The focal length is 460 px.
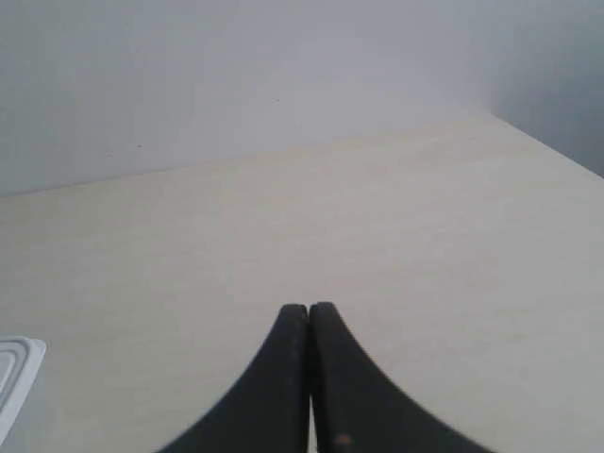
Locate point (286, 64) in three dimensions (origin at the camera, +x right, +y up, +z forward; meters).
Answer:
(-0.020, 0.203, 0.659)

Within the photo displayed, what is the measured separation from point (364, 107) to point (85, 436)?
1.841 ft

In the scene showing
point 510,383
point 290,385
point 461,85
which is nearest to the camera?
point 290,385

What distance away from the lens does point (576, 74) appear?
753 millimetres

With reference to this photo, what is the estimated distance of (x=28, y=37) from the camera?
58.1cm

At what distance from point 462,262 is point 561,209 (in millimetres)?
150

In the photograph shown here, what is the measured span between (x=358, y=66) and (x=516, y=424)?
516mm

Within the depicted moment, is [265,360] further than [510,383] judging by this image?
No

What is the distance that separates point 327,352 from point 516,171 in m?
0.576

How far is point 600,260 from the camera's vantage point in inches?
16.92

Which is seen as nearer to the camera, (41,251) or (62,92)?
(41,251)

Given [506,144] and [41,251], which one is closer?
[41,251]

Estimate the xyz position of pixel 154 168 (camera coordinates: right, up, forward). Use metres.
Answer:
(-0.221, 0.060, 0.705)

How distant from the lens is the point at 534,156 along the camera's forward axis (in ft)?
2.056

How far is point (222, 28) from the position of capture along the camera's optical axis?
2.025 ft

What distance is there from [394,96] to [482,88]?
146mm

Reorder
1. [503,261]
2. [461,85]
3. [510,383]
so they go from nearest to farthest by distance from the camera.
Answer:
[510,383]
[503,261]
[461,85]

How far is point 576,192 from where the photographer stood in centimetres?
53.5

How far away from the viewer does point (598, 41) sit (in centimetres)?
73.0

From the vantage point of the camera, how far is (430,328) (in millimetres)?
376

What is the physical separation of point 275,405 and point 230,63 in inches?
24.51

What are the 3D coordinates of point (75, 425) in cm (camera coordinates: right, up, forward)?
(-15.8, -15.3, 33.1)

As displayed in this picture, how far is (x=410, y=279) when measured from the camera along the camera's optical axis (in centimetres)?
43.1
